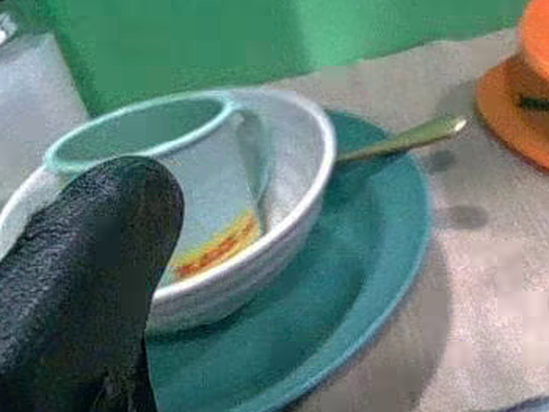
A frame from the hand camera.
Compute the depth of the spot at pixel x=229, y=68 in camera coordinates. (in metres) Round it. 0.49 m
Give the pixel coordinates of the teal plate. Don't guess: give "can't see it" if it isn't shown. x=353, y=267
